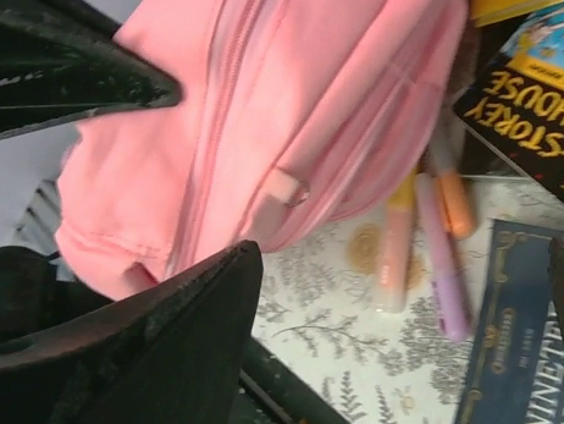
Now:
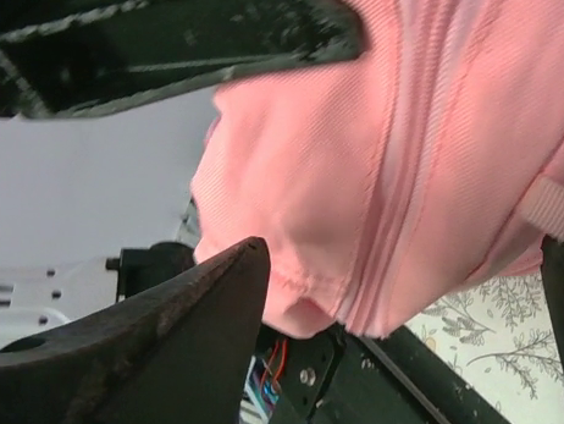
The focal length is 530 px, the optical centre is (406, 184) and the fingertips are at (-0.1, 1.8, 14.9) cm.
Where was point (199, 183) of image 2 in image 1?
[63, 182]
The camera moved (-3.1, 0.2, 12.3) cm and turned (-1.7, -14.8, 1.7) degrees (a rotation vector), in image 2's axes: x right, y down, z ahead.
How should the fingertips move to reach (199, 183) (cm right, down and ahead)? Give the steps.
In image 1: (63, 182)
Lens distortion: too large to triangulate
Estimated depth: about 15.4 cm
Right of the camera = (x - centre x) * depth / focal length = (199 - 406) * 15.4 / 530 = -6.0 cm
Down from the camera = (y - centre y) * depth / focal length = (183 - 184) * 15.4 / 530 = 0.0 cm
Offset = (right, down, depth) - fingertips = (-6.0, 0.0, 15.4) - (-0.1, 1.8, 14.9) = (-5.9, -1.8, 0.5) cm
Between the fingers? no
